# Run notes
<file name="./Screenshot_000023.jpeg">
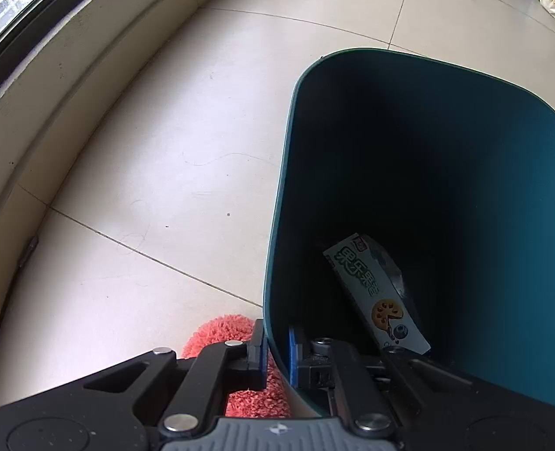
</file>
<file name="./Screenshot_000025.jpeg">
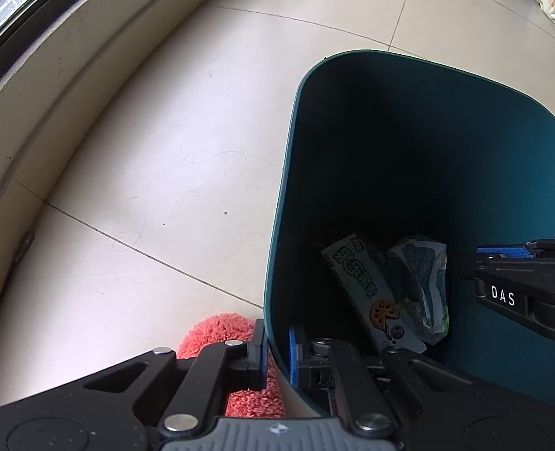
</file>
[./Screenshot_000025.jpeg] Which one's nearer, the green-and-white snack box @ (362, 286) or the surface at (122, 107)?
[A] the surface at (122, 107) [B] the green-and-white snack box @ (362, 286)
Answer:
B
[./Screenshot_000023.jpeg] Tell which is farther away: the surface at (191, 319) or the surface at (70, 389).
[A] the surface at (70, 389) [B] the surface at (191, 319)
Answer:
B
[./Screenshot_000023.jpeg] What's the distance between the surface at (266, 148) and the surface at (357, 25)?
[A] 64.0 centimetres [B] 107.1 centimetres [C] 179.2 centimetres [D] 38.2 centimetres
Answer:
D
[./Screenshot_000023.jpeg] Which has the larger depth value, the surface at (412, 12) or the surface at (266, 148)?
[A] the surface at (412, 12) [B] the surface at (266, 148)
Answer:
A
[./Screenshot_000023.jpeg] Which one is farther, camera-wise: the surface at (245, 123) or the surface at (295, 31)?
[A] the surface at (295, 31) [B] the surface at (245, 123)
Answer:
A
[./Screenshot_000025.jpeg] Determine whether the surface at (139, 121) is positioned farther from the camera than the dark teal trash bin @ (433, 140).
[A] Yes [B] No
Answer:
A
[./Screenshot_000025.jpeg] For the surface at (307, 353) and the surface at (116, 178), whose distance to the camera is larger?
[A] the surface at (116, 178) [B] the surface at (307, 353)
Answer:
A
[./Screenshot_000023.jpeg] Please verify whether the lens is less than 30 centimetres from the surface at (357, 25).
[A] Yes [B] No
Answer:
B
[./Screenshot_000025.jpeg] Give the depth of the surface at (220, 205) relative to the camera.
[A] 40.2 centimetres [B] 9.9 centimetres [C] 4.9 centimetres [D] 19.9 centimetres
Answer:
A
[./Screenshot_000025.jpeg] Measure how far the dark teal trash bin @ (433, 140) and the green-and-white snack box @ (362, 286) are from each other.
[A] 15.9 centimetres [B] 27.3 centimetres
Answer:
A
